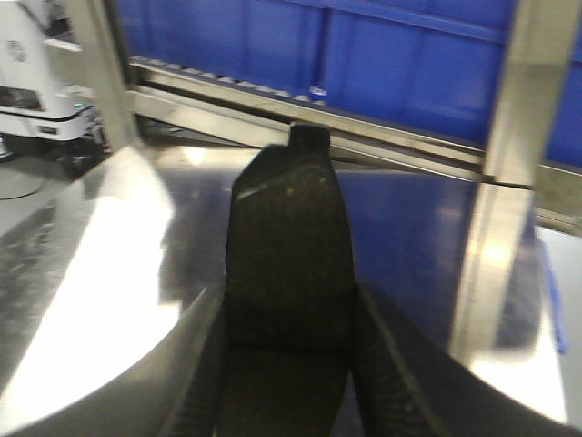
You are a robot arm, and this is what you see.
A string stretched from the spot at pixel [72, 133] to the spot at pixel [185, 404] would measure 2.335 m.
In this photo, of the spot at pixel [404, 155] and the spot at pixel [185, 404], the more distant one is the spot at pixel [404, 155].
Looking at the spot at pixel [72, 133] and the spot at pixel [539, 186], the one further back is the spot at pixel [72, 133].
The photo places the spot at pixel [430, 396] at a depth of 0.067 m.
The estimated depth of the spot at pixel [299, 259] from the camera is 0.112 m.
The camera sees the spot at pixel [567, 65] at a depth of 0.510 m.
Going straight from the spot at pixel [404, 155] to the spot at pixel [539, 186] covers 0.199 m.
